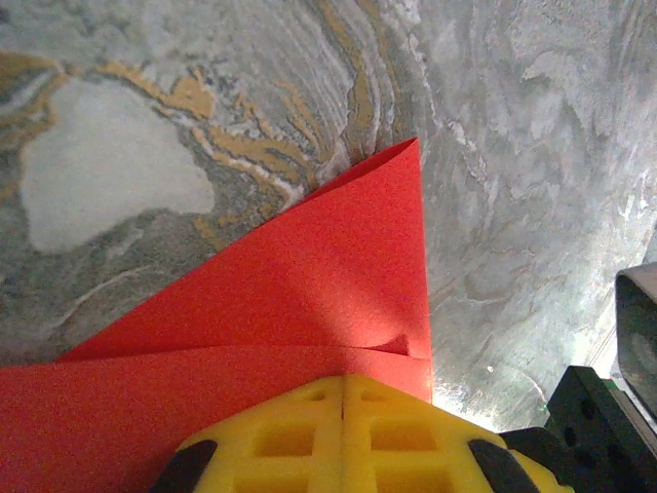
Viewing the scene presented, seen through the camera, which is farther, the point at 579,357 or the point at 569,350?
the point at 579,357

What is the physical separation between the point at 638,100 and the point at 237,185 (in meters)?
0.25

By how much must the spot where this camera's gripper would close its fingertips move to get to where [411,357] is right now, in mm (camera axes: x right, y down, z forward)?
(19, -6, 12)

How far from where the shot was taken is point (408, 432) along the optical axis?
0.07 metres

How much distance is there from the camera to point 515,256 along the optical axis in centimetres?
15.5

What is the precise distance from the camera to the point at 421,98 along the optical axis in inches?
3.25

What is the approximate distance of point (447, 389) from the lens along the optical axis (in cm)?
14.6

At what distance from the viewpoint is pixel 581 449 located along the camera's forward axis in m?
0.13

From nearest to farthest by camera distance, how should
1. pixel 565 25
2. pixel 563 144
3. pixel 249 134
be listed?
pixel 249 134
pixel 565 25
pixel 563 144

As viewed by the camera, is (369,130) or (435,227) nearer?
(369,130)

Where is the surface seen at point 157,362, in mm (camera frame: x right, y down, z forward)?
(-24, 16, 54)

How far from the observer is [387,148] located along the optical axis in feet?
0.26

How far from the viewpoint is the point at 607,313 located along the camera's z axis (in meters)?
0.41

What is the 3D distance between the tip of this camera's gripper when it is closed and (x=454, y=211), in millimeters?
56

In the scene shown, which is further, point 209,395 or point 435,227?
point 435,227

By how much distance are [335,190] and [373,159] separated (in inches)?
0.47

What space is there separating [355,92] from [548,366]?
27.5 centimetres

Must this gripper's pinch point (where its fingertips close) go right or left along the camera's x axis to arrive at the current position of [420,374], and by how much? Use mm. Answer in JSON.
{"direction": "right", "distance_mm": 23}

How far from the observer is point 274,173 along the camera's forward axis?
62 mm

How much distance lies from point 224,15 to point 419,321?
0.08m

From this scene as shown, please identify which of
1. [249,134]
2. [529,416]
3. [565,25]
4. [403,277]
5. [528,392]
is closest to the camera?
[249,134]

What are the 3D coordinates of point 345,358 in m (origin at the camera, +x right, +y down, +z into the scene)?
(0.002, 0.023, 0.084)

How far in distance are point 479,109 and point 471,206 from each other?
27mm

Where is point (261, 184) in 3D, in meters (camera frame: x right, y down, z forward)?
(-0.011, -0.009, 0.061)

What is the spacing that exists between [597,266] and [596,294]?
1.91 inches

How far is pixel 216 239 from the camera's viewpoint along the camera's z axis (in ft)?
0.19

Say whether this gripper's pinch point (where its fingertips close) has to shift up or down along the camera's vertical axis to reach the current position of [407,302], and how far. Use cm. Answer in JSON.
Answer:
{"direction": "up", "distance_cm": 2.2}
